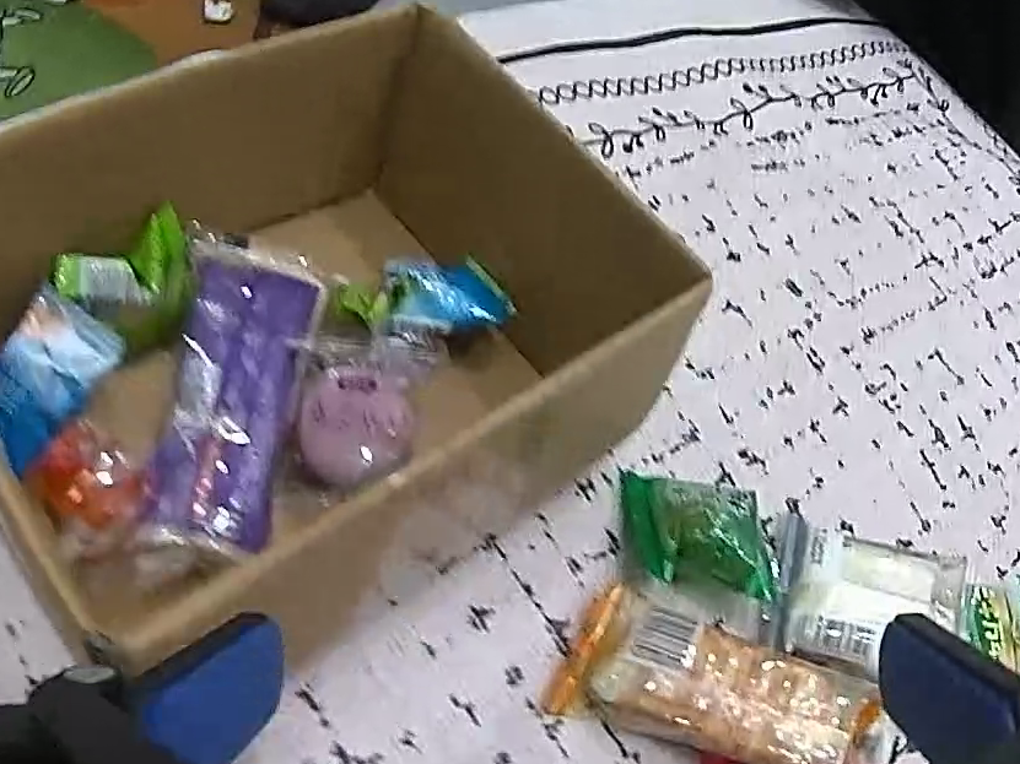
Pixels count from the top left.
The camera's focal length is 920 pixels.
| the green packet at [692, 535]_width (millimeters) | 35 |
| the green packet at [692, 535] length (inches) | 2.0 |
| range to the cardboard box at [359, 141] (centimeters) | 33.9 |
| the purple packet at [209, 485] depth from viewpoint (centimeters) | 24.2 |
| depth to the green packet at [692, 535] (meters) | 0.306 |
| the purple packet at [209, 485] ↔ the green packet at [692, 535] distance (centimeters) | 15.8 |
